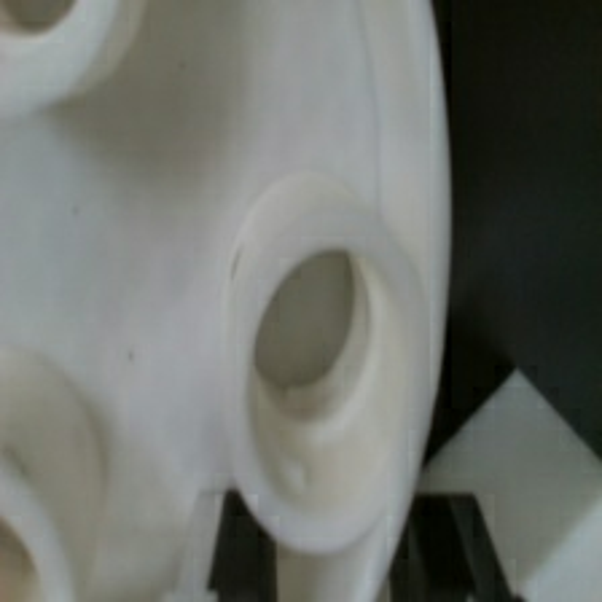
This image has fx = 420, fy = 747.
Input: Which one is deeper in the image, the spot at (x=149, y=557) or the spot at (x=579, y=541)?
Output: The spot at (x=149, y=557)
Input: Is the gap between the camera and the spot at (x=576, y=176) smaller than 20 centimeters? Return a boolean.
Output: True
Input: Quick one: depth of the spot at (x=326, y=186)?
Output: 10.0 centimeters
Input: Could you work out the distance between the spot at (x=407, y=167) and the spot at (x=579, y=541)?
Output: 5.6 centimeters
